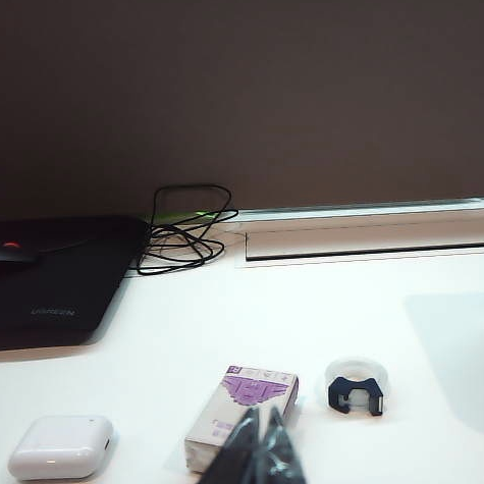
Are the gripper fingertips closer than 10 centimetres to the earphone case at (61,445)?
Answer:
Nope
